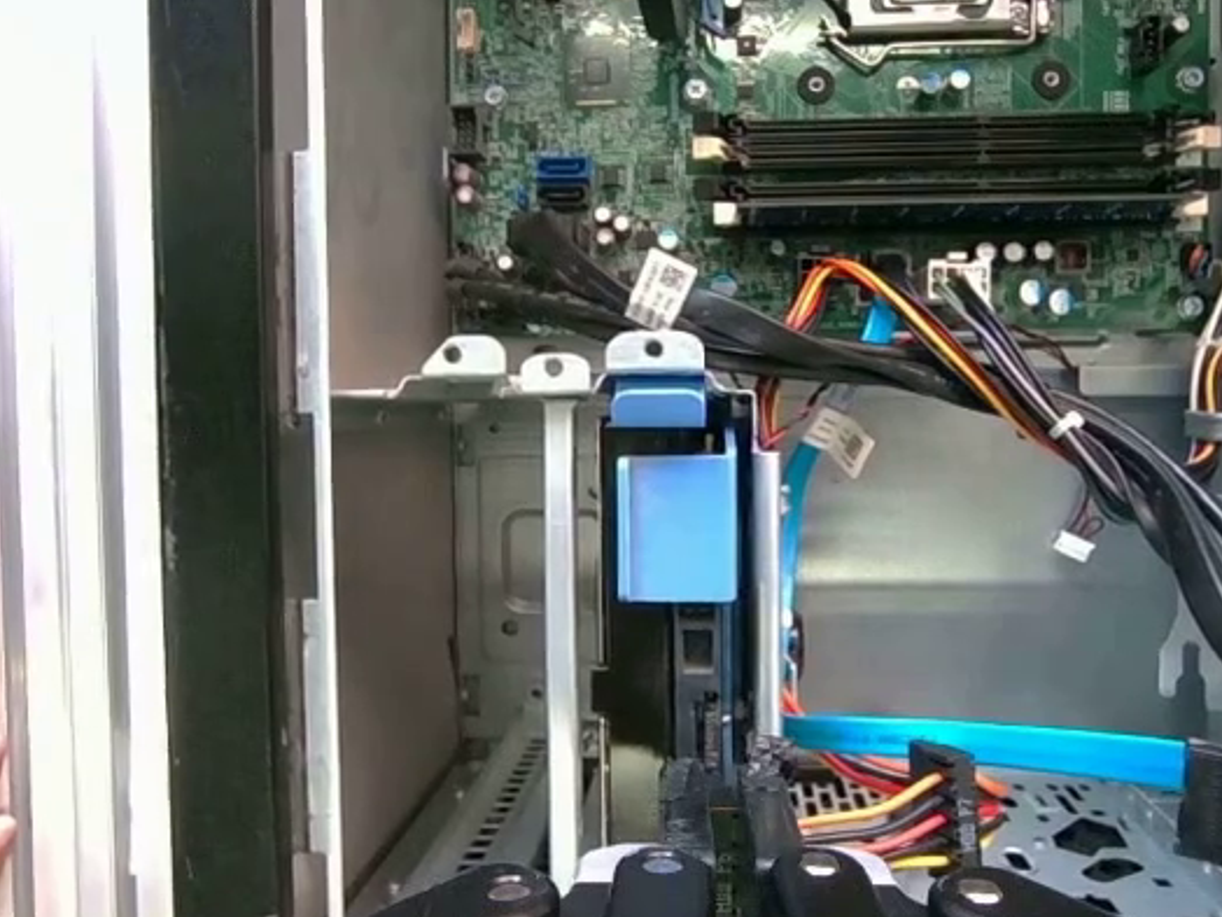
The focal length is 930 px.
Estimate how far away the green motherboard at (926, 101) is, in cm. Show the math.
Actual size ≈ 24.3 cm
Opposite edges: (451, 101), (1209, 101)
Size in pixels = 1209 - 451 = 758 px
Depth = focal length · actual size / size in pixels = 930 · 24.3 / 758 = 29.8 cm
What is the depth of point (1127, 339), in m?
0.303
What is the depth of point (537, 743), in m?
0.302
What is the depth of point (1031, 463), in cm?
31.5
